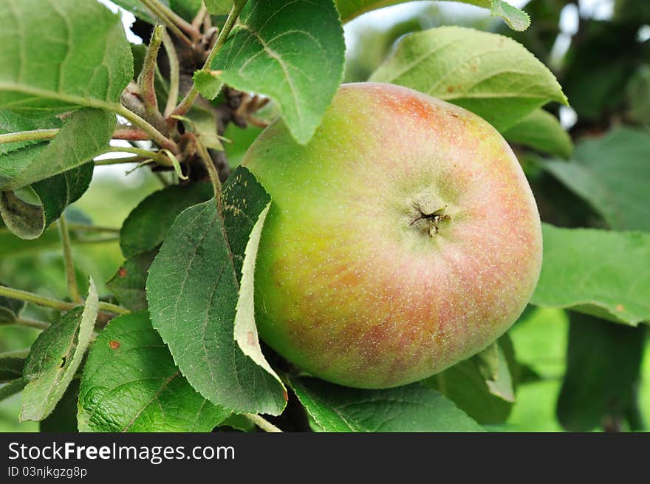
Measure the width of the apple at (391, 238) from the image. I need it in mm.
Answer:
Approximately 77 mm
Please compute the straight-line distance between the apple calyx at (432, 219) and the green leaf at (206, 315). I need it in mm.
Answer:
Approximately 63 mm
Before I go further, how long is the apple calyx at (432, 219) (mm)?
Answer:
Approximately 11 mm
